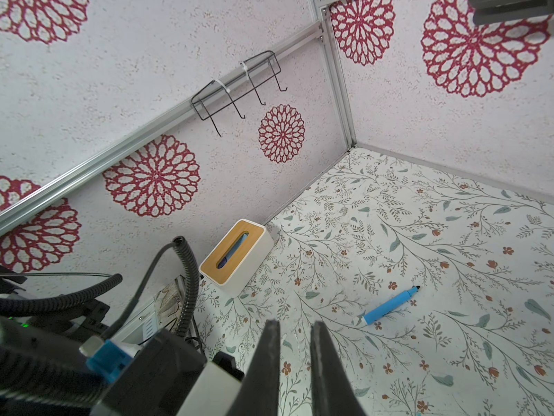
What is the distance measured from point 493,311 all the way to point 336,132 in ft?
2.152

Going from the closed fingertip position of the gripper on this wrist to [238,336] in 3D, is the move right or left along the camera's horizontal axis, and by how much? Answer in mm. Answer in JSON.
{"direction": "left", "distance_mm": 89}

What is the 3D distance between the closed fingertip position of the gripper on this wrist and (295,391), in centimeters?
39.7

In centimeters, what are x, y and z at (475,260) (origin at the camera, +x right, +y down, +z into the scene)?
(37.2, 9.2, 40.4)

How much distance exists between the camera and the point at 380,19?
1.711ft

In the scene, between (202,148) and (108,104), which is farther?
(202,148)

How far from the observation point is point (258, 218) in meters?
0.811

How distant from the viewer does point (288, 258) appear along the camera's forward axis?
1.978ft

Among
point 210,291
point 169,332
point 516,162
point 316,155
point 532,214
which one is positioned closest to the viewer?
point 169,332

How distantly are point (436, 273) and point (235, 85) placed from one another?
0.596 m

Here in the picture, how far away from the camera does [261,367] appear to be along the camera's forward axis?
7.0cm

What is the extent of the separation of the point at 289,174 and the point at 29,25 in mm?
626

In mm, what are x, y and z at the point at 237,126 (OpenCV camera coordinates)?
(-107, -214, 654)

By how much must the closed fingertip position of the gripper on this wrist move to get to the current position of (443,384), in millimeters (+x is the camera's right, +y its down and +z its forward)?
(236, 192, 228)

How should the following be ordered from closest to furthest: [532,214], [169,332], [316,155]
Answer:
1. [169,332]
2. [532,214]
3. [316,155]

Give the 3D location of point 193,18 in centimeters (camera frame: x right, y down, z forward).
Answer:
(-18.2, -39.2, 52.1)

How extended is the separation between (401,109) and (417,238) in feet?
1.145

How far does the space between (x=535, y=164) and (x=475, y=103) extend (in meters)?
0.168

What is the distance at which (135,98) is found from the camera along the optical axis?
529 millimetres

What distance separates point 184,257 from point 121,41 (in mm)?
522

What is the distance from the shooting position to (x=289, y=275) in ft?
1.865

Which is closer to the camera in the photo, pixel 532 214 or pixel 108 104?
pixel 532 214

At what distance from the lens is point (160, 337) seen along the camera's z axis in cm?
10.1

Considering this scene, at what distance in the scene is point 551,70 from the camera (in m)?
0.340

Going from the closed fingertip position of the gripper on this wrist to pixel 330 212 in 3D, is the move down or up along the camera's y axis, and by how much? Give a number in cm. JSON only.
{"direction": "up", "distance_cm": 3.6}

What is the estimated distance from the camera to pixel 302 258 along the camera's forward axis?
0.585 meters

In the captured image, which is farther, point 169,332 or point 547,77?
point 547,77
